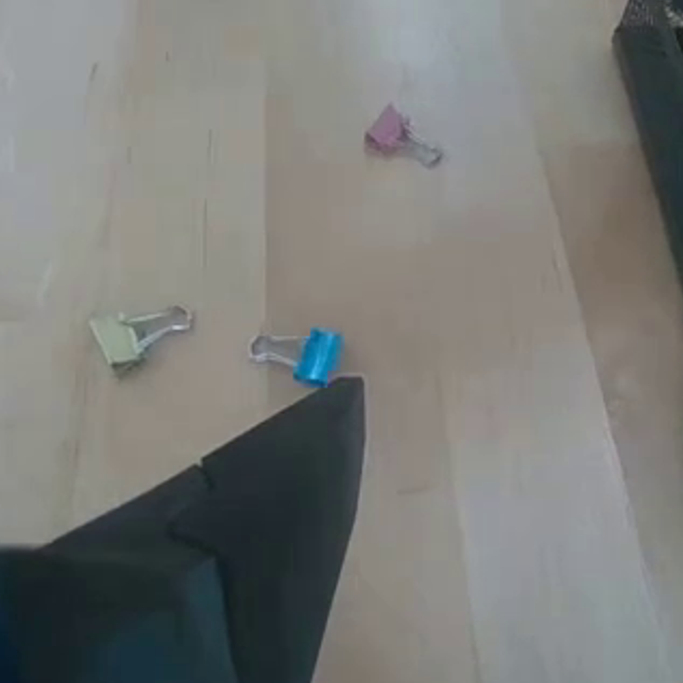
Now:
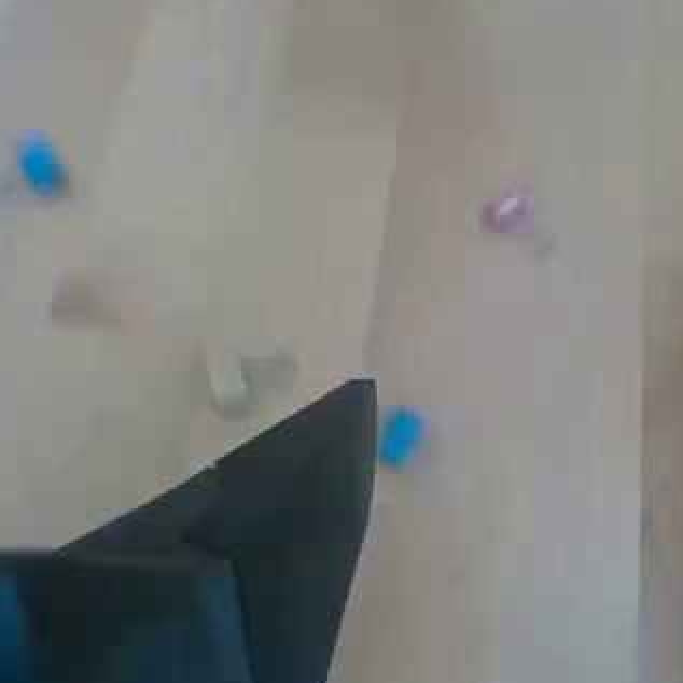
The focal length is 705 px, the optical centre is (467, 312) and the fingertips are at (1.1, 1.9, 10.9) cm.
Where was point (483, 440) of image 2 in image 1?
[405, 344]
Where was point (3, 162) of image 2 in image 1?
out of view
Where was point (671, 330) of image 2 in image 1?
[584, 205]
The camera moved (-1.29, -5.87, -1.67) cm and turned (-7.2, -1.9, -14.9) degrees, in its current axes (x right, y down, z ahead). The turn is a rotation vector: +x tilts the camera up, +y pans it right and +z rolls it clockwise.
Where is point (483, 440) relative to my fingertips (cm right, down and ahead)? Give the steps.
Same point in image 1: (405, 344)
Lens distortion: small
Corrected for the turn = (405, 344) rotated by (7.2, 1.9, 14.9) degrees = (433, 242)
Shift in y = 242 - 440 = -198 px
Pixels from centre = 242 - 312 = -70 px
Depth = (focal length × move down - pixels from centre × move ahead) / shift = (705 × (-5.87) - (-70) × (-1.67)) / (-198) = (-4138.35 - 116.9) / (-198) = -4255.25 / (-198) = 21.5 cm
Right of the camera = (x - centre x) × depth / focal length = (483 - 467) × 21.5 / 705 = 0.5 cm
Down from the camera = (y - centre y) × depth / focal length = (440 - 312) × 21.5 / 705 = 3.9 cm
Offset = (right, down, depth) - fingertips = (0.5, 3.9, 21.5) - (1.1, 1.9, 10.9) = (-0.6, 2.0, 10.6) cm
Is that point where the fingertips would close? no
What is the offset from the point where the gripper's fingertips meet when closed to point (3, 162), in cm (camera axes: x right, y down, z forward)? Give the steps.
Same point in image 1: out of view, so can't triangulate
Depth by eye ≈ 21.6 cm
Right of the camera ≈ -14.4 cm
Down from the camera ≈ -4.6 cm
Offset = (right, down, depth) - fingertips = (-14.4, -4.6, 21.6) - (1.1, 1.9, 10.9) = (-15.5, -6.5, 10.7) cm
Is that point where the fingertips would close? no
